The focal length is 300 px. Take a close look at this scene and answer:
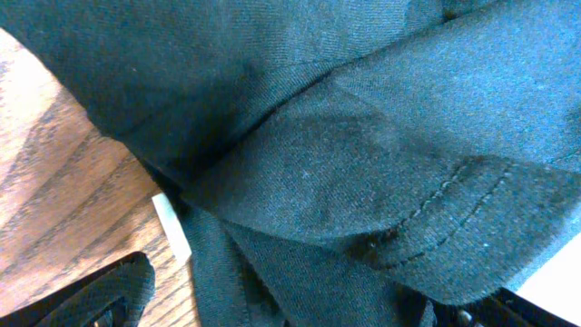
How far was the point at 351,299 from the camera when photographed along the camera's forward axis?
8.6 cm

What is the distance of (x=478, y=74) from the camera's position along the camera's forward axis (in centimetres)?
9.7

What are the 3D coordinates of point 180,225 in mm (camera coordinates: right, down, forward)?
(-41, 23, 109)

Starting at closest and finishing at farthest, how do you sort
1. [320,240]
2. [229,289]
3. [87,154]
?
[320,240]
[87,154]
[229,289]

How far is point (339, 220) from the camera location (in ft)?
0.217

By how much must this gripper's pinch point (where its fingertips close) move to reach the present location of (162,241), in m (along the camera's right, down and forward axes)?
(-0.047, -0.005, 0.014)

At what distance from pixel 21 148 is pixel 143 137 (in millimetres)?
37

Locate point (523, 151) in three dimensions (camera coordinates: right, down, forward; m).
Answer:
(0.084, -0.005, 0.105)

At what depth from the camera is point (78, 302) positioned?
6.4cm

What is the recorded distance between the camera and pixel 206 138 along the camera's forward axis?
91mm

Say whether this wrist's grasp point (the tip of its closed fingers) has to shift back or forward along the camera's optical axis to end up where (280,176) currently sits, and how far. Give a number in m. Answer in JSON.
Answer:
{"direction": "back", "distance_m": 0.022}

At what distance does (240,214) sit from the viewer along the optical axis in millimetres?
76

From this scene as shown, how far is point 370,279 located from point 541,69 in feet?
0.314

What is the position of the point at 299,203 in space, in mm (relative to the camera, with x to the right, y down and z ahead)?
(2, 9, 71)

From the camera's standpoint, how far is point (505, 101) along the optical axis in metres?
0.101

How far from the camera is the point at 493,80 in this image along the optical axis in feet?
0.323

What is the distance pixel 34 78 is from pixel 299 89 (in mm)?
78

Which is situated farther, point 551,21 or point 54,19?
point 551,21

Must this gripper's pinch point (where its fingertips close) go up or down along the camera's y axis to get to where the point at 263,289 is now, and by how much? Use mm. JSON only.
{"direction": "down", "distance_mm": 20}

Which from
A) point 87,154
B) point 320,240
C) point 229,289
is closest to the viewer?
point 320,240

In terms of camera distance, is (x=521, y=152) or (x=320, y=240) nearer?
(x=320, y=240)

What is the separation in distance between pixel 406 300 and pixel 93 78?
0.112 m

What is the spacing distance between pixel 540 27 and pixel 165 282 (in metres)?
0.165

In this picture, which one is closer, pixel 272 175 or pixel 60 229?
pixel 272 175

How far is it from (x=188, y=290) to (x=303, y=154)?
8.2 centimetres

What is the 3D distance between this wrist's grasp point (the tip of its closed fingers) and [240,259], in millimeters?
32

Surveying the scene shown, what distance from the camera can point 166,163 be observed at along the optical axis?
3.70 inches
